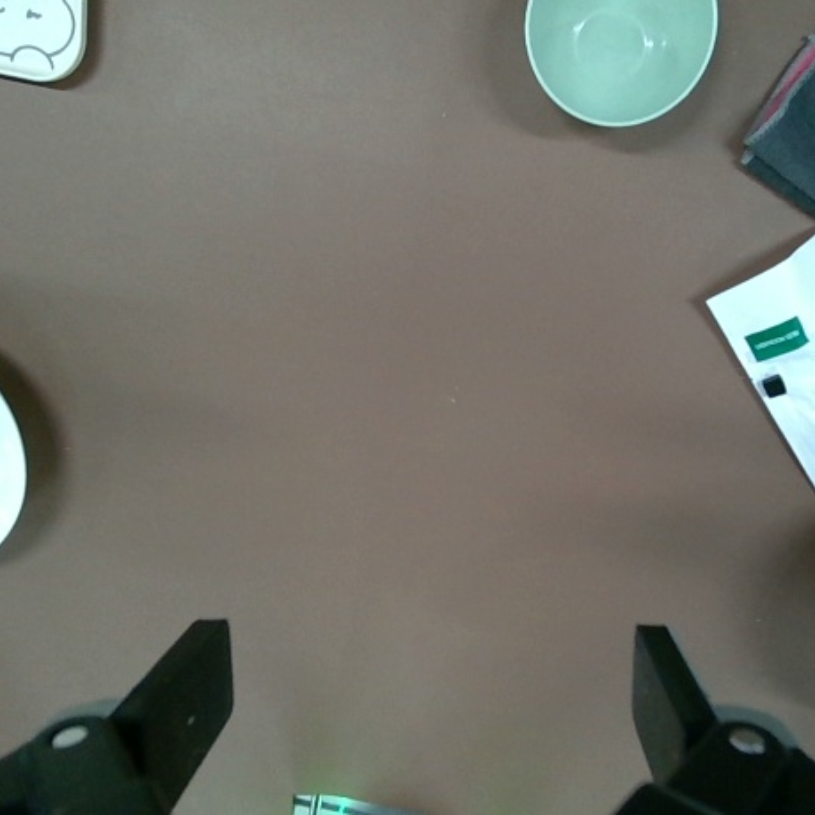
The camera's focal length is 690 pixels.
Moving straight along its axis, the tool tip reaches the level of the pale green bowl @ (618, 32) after thirty-four centimetres.
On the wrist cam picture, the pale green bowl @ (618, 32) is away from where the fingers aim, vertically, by twenty-seven centimetres up.
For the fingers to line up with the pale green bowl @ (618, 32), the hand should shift eleven centimetres right.
